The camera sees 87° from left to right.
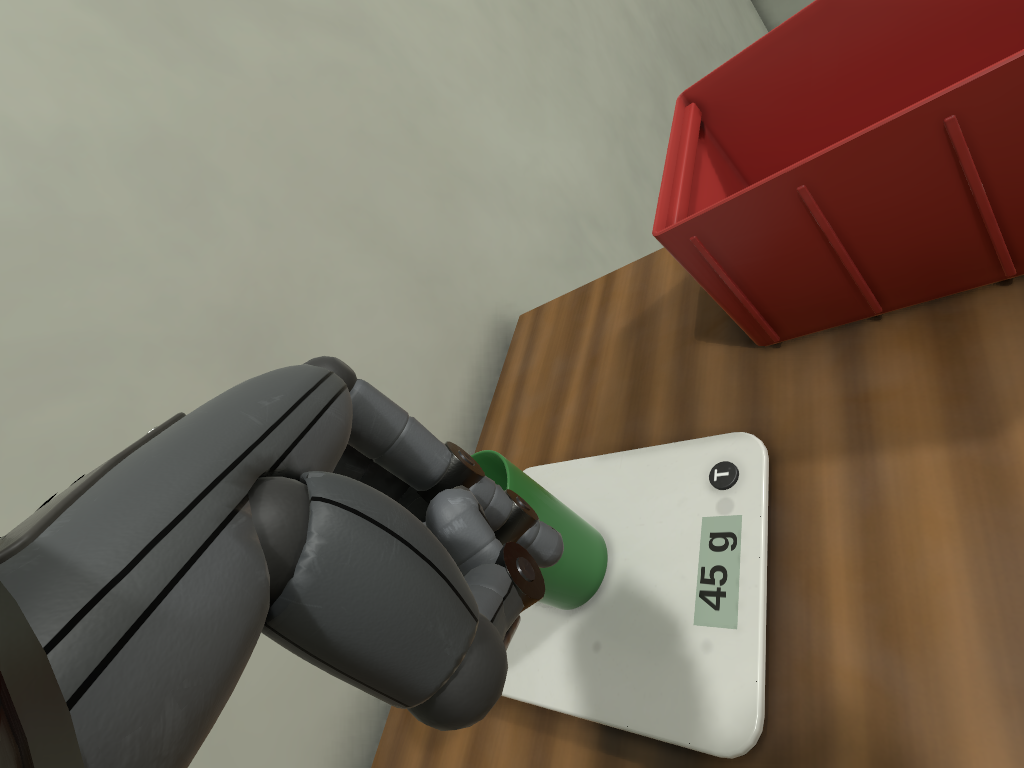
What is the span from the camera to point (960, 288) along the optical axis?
11.40 inches

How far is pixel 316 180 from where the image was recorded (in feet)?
1.786

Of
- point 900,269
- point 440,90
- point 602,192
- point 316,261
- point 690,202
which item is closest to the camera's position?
point 900,269

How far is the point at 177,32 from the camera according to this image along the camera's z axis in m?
0.483

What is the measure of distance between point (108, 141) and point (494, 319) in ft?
1.314

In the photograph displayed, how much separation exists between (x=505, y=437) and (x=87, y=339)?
13.73 inches

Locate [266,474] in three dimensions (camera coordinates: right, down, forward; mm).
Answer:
(-37, 14, 82)

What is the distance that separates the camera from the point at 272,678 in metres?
0.416

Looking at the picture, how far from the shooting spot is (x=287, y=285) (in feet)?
1.634

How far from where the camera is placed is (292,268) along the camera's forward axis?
0.505m

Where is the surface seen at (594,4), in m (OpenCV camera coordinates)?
(0.162, -0.745, 1.055)

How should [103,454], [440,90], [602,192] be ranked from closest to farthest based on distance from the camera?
[103,454] < [440,90] < [602,192]

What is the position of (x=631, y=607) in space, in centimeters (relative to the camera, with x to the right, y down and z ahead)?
(7.0, 13.1, 31.6)

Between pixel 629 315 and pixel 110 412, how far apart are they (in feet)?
1.391

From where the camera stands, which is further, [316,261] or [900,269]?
[316,261]

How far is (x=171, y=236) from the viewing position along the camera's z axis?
441 mm

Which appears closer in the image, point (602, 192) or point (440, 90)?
point (440, 90)

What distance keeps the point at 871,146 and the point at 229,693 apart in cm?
29.6

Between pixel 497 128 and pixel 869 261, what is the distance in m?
0.596

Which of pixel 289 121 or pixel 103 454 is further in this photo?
pixel 289 121

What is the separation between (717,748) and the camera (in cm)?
24.5

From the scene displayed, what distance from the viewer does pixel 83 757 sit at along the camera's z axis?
4.7 cm

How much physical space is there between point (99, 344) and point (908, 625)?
51.6 centimetres
